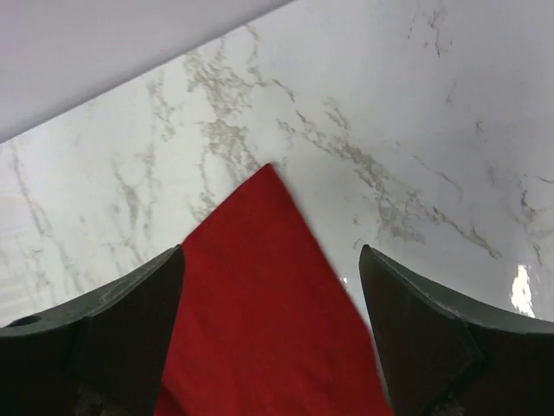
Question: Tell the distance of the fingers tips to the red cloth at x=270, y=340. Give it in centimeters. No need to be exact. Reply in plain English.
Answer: The red cloth at x=270, y=340 is 7cm away.

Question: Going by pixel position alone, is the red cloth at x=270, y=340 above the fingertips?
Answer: No.

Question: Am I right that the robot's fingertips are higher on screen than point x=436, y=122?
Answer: No.

